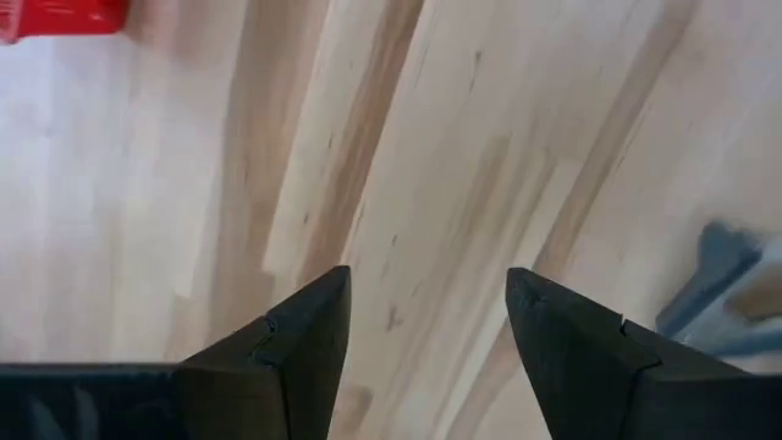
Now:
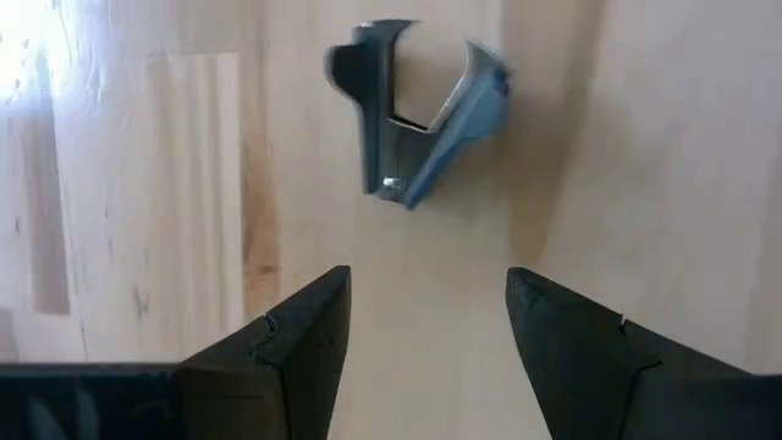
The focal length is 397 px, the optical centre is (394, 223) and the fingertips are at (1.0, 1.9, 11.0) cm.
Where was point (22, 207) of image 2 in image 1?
[317, 205]
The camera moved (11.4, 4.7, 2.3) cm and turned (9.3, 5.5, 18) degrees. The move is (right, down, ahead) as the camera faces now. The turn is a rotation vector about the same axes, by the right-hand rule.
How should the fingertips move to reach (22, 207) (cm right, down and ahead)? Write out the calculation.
In image 1: (317, 205)
Lens distortion: small
With the camera's turn undone = (317, 205) rotated by (-9.3, -5.5, -18) degrees = (284, 301)
Parallax in x = 284 - 22 = 262 px
Pixels from centre = 284 - 394 = -110 px
Depth = (focal length · move right - pixels from centre · move ahead) / parallax = (397 · 11.4 - (-110) · 2.3) / 262 = (4525.8 - (-253)) / 262 = 4778.8 / 262 = 18.2 cm
Right of the camera ≈ -17.3 cm
Down from the camera ≈ -0.8 cm
From the fingertips = (right, down, depth) - fingertips = (-17.3, -0.8, 18.2) - (1.0, 1.9, 11.0) = (-18.3, -2.7, 7.2) cm
Would the fingertips close on that exact spot? no
